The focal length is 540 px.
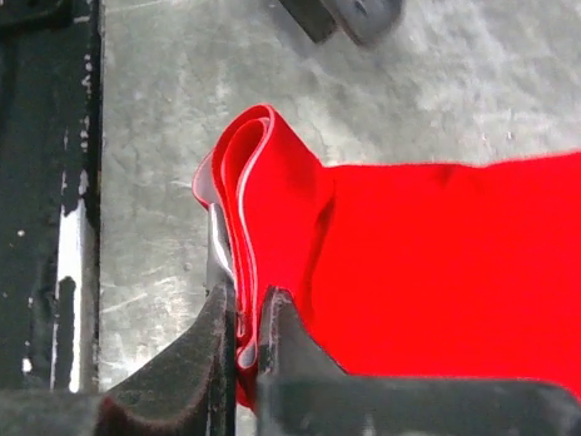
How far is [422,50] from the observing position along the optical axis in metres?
0.23

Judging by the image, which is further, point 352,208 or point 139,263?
point 139,263

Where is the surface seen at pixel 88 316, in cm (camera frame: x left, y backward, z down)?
(7.4, -19.6, 3.6)

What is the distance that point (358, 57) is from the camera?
0.23 metres

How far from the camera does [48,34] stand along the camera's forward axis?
26.2 centimetres

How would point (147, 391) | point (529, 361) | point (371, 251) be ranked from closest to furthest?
1. point (147, 391)
2. point (529, 361)
3. point (371, 251)

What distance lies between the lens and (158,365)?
9.1cm

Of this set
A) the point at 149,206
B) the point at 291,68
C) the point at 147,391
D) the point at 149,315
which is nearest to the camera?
the point at 147,391

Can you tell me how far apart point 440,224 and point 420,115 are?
0.06m

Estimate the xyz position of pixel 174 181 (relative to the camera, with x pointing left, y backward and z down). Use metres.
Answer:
(0.046, -0.217, -0.015)

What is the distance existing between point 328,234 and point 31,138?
0.14 metres

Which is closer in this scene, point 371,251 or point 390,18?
point 390,18

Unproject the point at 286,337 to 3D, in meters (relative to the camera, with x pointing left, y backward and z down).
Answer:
(0.001, -0.104, 0.023)

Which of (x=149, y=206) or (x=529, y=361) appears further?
(x=149, y=206)

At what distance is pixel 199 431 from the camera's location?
7.7cm

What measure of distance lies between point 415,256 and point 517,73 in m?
0.10

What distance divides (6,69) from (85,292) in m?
0.13

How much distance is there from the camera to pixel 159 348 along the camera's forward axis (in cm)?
18.7

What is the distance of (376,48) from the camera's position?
0.23 meters

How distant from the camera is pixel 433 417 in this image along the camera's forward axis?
1.28 inches

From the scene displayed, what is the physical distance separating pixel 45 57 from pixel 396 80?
0.536ft

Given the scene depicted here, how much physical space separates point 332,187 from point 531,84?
0.10 m

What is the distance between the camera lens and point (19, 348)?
0.19 m
